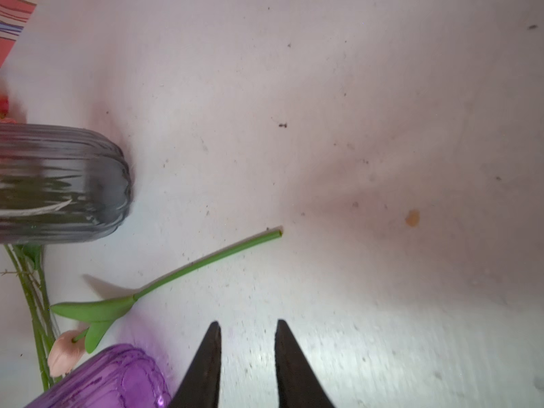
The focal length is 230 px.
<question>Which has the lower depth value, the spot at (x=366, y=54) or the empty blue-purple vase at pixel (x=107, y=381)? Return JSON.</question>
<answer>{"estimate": "spot at (x=366, y=54)"}</answer>
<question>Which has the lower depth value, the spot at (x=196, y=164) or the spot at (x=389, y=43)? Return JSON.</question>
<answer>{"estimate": "spot at (x=389, y=43)"}</answer>
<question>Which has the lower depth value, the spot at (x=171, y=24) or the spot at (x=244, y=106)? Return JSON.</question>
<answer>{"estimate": "spot at (x=244, y=106)"}</answer>
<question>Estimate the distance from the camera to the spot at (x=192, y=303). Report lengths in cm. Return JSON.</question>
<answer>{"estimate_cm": 18.5}</answer>
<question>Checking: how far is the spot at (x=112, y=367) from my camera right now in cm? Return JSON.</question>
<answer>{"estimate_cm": 17.2}</answer>
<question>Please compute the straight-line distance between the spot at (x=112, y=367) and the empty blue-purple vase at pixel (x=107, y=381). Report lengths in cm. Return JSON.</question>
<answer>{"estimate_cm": 1.1}</answer>
